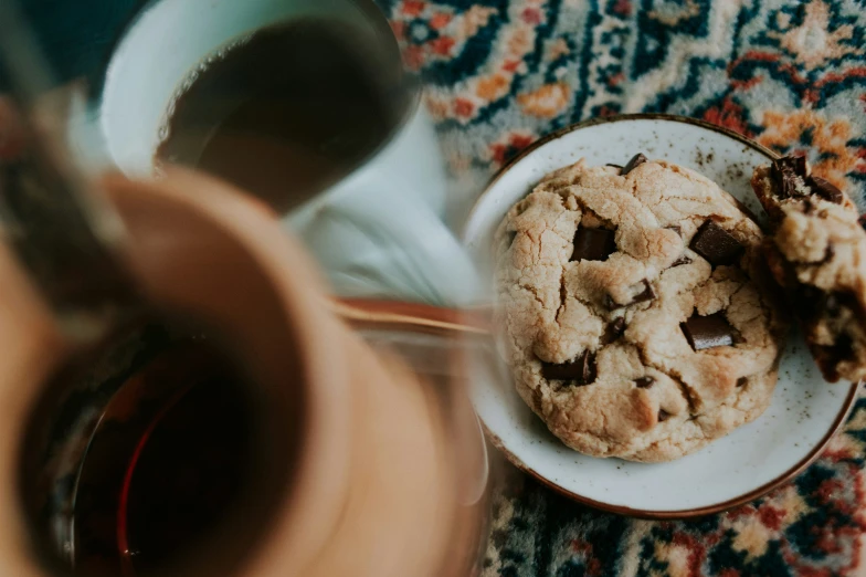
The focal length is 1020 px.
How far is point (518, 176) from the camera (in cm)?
39.6
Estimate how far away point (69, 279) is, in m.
0.244
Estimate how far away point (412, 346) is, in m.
0.262
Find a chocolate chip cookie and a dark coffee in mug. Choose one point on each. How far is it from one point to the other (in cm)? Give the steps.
Chocolate chip cookie: pixel (636, 310), depth ≈ 35.0 cm
Dark coffee in mug: pixel (287, 109), depth ≈ 32.0 cm
Gap across the image ≈ 13.2 cm
Depth gap = 35.0 − 32.0 = 3.0 cm
Total distance = √(gap across the image² + depth gap²) = √(13.2² + 3.0²) = 13.5 cm
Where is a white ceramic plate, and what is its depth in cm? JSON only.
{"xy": [722, 457], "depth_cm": 36.5}
